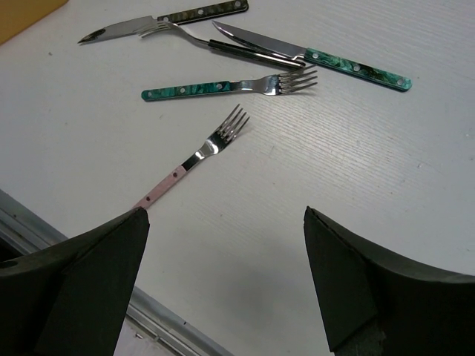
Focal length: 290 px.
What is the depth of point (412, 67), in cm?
30.1
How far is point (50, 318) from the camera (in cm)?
7.2
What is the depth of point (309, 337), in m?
0.32
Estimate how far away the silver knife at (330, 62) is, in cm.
32.3
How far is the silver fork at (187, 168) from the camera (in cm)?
35.5
